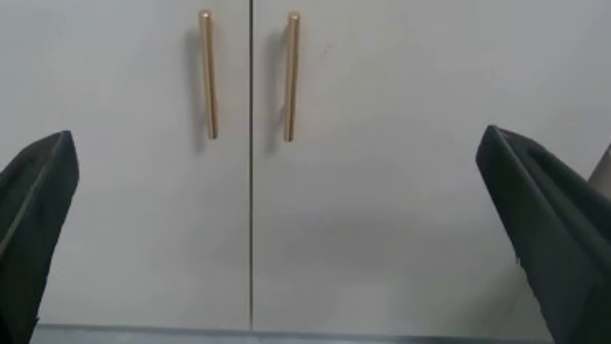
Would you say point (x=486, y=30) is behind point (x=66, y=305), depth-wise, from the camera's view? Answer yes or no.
No.

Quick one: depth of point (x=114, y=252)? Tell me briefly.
Maybe 70.7 centimeters.

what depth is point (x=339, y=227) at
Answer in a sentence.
Point (x=339, y=227) sits about 68.8 centimeters away.

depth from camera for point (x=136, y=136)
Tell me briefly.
Depth: 56.1 centimeters.

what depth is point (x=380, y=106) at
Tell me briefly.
About 54.9 centimeters from the camera.

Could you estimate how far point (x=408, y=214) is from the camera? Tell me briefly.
Somewhere near 67.4 centimeters.

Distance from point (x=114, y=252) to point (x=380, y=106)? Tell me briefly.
~40.2 centimeters

